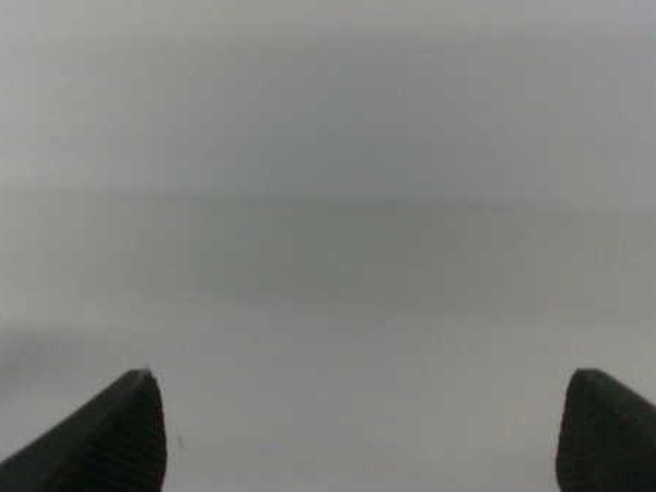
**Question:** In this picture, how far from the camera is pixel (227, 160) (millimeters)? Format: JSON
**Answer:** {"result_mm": 663}

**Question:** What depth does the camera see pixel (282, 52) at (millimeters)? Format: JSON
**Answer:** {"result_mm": 605}

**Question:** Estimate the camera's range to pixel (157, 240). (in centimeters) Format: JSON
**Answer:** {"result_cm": 60.6}

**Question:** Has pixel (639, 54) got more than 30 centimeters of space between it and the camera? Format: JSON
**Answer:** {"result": true}

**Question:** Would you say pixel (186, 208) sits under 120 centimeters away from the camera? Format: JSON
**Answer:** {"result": true}

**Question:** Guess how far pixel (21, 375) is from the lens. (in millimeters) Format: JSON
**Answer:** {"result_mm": 433}

